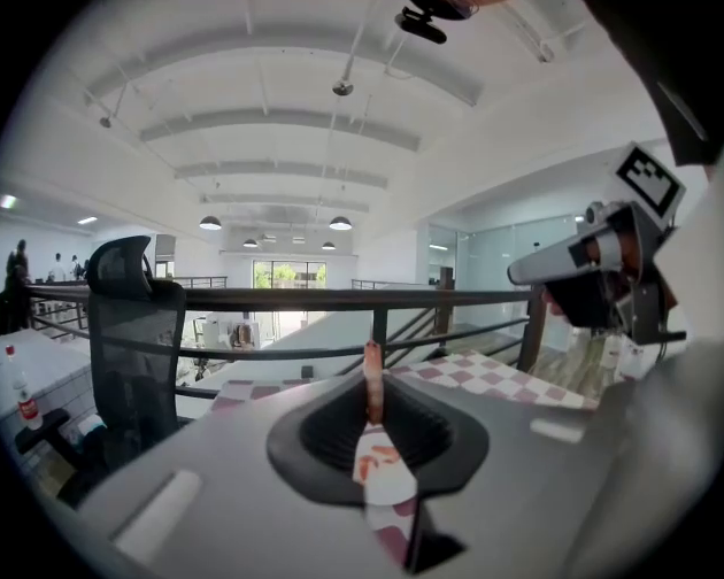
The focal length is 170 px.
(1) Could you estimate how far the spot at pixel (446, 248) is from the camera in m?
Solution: 4.1 metres.
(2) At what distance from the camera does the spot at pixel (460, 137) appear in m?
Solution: 1.8 metres.
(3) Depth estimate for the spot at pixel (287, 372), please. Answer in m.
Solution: 1.8 metres.
